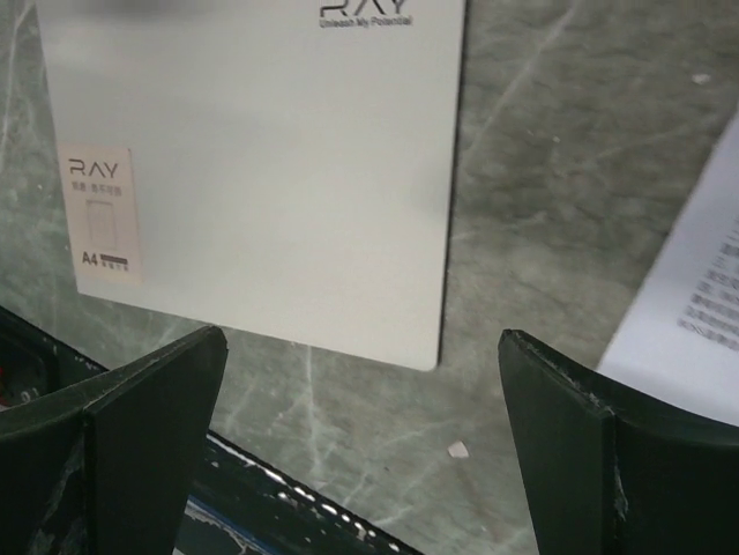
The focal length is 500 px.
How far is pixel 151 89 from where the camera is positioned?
0.256 metres

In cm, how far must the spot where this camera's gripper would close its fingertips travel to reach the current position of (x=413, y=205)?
8.5

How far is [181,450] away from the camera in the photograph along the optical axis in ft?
0.394

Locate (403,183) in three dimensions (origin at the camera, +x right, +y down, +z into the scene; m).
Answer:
(0.015, -0.040, 0.214)

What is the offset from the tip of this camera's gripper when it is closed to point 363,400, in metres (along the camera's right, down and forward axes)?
(-0.001, 0.046, 0.112)

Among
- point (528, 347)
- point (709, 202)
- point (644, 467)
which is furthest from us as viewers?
point (709, 202)

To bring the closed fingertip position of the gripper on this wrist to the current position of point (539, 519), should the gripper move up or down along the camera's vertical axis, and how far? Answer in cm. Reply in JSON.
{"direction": "down", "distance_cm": 3.8}

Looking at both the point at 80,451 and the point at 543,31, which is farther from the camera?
the point at 543,31

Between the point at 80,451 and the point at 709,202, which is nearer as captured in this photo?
the point at 80,451

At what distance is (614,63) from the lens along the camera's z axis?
0.170 m

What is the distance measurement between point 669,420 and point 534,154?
13.4 cm

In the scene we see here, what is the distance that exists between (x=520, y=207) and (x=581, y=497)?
13.0 cm

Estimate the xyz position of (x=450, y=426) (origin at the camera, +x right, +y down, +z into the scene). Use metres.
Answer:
(0.039, 0.071, 0.241)

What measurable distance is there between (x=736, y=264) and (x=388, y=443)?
0.573 ft

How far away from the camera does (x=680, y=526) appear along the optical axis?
6.1cm

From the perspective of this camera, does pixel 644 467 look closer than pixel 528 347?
Yes

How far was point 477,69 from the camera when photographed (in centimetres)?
19.2

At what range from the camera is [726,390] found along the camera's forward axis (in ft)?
0.587

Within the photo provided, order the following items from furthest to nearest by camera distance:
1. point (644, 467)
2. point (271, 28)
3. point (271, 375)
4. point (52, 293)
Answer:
point (52, 293), point (271, 375), point (271, 28), point (644, 467)

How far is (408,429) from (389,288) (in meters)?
0.075

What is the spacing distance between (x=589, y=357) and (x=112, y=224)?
262 millimetres

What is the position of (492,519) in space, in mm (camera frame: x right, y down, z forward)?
(60, 118, 243)

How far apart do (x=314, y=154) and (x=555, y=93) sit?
105 mm

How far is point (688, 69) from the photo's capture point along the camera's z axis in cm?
16.0

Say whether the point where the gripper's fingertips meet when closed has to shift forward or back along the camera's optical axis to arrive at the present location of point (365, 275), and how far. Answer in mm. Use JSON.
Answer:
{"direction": "forward", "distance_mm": 85}

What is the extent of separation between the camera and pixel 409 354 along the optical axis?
0.236 meters

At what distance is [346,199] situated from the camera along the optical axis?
0.228 meters
